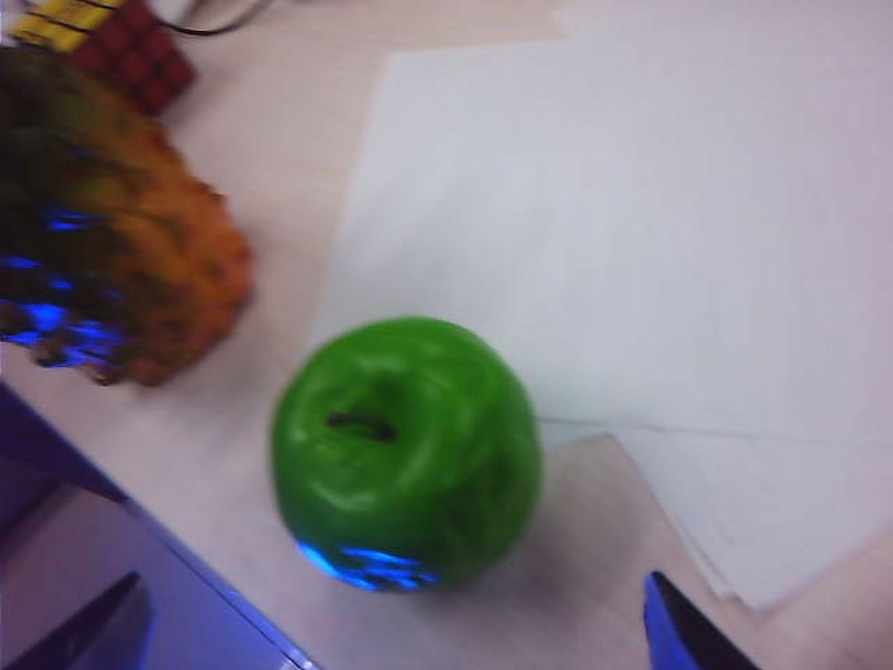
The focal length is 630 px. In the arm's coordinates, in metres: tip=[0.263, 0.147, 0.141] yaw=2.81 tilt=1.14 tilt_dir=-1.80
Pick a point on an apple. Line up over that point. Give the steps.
Apple: pixel (405, 448)
Going straight down, the gripper lands at: (510, 668)
Offset right in the picture ≈ -0.016 m
Offset up in the picture ≈ 0.043 m
Picture right, in the arm's axes = (cos(yaw), sin(yaw)) = (cos(2.81), sin(2.81)) = (-0.946, 0.326)
Picture up, in the arm's axes = (-sin(yaw), cos(yaw)) = (-0.326, -0.946)
Move = offset right × picture right + offset up × picture up = -0.016 × (-0.946, 0.326) + 0.043 × (-0.326, -0.946) = (0.001, -0.046) m
Goal = tip + move = (0.263, 0.147) + (0.001, -0.046) = (0.264, 0.101) m
Distance to move = √(0.001² + (-0.046)²) = 0.046 m
Lined up already (within 0.02 m)? 0.046 ≥ 0.02, so no
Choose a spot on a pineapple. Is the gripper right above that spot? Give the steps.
Pineapple: pixel (126, 267)
Going straight down, the gripper lands at: (510, 668)
Offset right in the picture ≈ -0.116 m
Offset up in the picture ≈ 0.112 m
Picture right, in the arm's axes = (cos(yaw), sin(yaw)) = (cos(2.81), sin(2.81)) = (-0.946, 0.326)
Picture up, in the arm's axes = (-sin(yaw), cos(yaw)) = (-0.326, -0.946)
Move = offset right × picture right + offset up × picture up = -0.116 × (-0.946, 0.326) + 0.112 × (-0.326, -0.946) = (0.073, -0.144) m
Goal = tip + move = (0.263, 0.147) + (0.073, -0.144) = (0.336, 0.003) m
Distance to move = √(0.073² + (-0.144)²) = 0.161 m
Lined up (within 0.02 m)? 0.161 ≥ 0.02, so no
